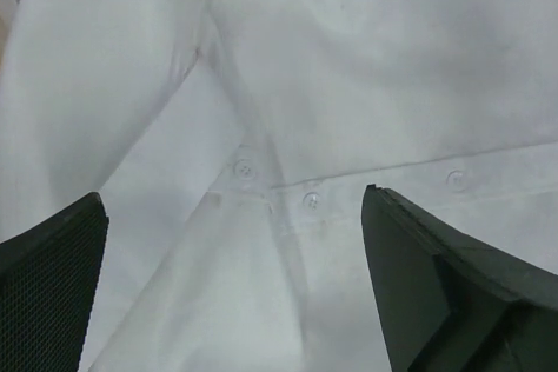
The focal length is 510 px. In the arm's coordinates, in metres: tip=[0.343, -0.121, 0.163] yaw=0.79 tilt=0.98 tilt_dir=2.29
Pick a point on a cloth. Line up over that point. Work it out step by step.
Cloth: at (317, 22)
Spot straight below the gripper: (215, 195)
Offset right in the image ≈ 0.059 m
Offset up in the image ≈ 0.101 m
Image right, in the arm's axes = (cos(yaw), sin(yaw)) = (cos(0.79), sin(0.79)) = (0.704, 0.710)
Image up, in the arm's axes = (-sin(yaw), cos(yaw)) = (-0.710, 0.704)
Move = offset right × image right + offset up × image up = 0.059 × (0.704, 0.710) + 0.101 × (-0.710, 0.704) = (-0.030, 0.113) m
Target = tip + move = (0.343, -0.121) + (-0.030, 0.113) = (0.313, -0.008) m
Length of the move = √((-0.030)² + 0.113²) = 0.117 m
Lined up already (within 0.02 m)? 0.117 ≥ 0.02, so no
